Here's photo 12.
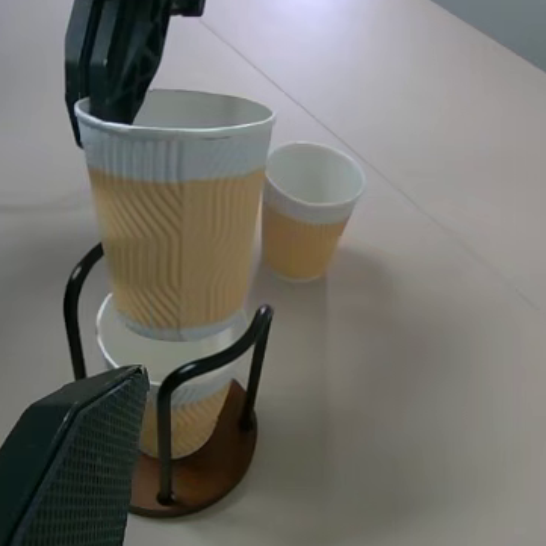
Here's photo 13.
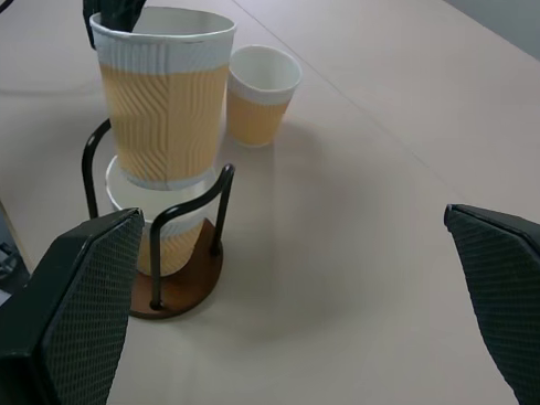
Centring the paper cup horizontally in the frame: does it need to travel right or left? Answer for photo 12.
Right

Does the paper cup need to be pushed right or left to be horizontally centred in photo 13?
Right

